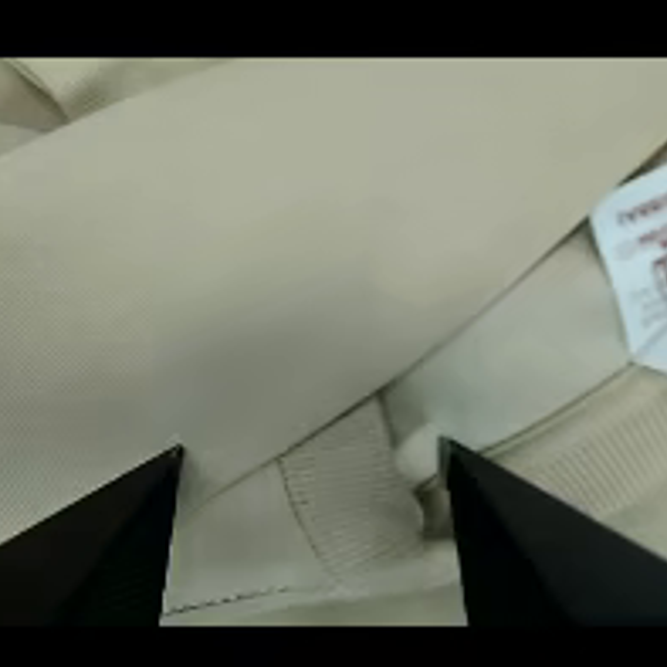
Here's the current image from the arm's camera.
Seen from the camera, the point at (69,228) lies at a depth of 13.4 centimeters.
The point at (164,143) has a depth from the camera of 13.5 centimeters.
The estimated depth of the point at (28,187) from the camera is 13.5 centimeters.
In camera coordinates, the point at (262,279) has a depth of 13.5 centimeters.
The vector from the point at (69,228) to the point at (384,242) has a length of 5.3 centimeters.
